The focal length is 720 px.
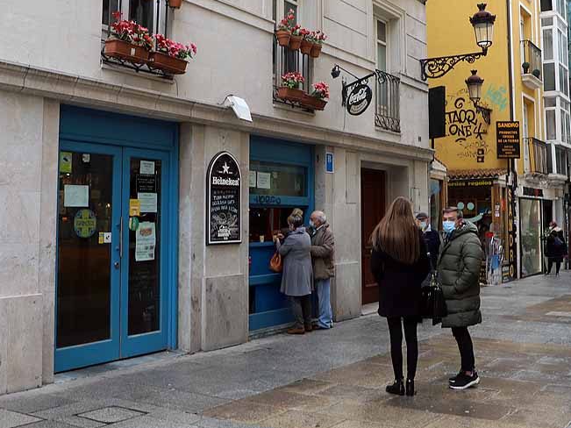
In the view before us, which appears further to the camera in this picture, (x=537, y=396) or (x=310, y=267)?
(x=310, y=267)

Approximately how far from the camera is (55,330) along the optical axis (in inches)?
303

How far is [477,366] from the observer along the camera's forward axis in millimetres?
8248

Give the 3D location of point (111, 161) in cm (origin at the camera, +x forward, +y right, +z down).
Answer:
(835, -199, -61)

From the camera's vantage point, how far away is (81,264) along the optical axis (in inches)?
312

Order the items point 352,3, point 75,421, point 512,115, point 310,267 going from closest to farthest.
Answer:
1. point 75,421
2. point 310,267
3. point 352,3
4. point 512,115

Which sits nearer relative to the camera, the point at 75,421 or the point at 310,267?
the point at 75,421

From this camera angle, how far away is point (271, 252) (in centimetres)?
1083

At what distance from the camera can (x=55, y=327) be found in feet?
25.2

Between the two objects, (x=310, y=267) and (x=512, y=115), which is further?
(x=512, y=115)

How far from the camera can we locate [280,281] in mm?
10821

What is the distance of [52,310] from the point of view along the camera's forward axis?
730 cm

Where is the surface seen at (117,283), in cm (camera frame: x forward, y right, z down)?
(836, -191, 78)

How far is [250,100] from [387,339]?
12.5 ft

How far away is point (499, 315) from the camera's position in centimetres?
1279

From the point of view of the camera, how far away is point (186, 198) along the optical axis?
9.09 metres

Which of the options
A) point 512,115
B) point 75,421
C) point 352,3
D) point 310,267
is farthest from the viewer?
point 512,115

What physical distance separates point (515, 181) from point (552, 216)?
595cm

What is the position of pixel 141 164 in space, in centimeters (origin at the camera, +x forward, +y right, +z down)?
(874, -173, -61)

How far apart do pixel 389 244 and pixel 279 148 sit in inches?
180

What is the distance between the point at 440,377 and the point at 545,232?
64.6ft

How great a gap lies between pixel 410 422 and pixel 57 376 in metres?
3.72

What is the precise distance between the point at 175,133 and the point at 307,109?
2.54 metres
